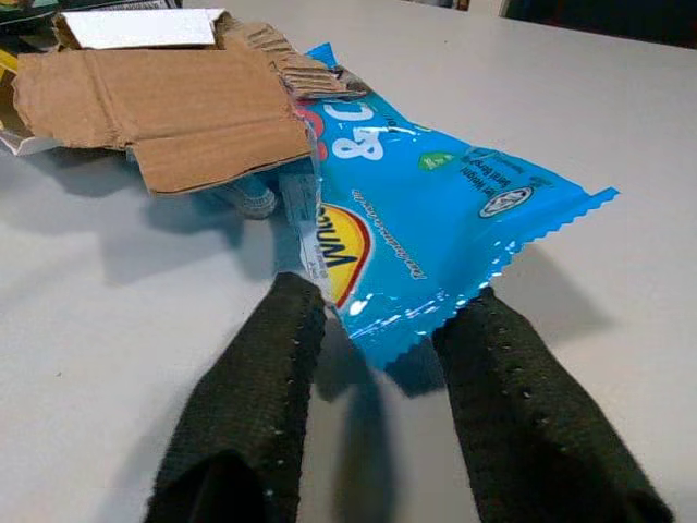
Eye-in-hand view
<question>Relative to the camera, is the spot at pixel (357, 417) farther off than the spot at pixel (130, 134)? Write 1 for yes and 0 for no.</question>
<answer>0</answer>
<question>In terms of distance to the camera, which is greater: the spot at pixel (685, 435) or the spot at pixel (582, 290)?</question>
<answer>I'd go with the spot at pixel (582, 290).</answer>
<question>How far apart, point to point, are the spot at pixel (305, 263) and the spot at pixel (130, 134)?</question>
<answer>Just about 0.059 m.</answer>
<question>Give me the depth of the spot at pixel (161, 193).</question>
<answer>I'd estimate 0.110 m.</answer>
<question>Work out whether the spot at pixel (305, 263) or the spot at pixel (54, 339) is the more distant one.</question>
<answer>The spot at pixel (305, 263), it's more distant.</answer>
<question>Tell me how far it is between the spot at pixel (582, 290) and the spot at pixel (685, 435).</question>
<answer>I'd say 0.043 m.</answer>
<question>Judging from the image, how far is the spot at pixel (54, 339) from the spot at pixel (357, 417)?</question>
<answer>Around 0.074 m, point to point.</answer>
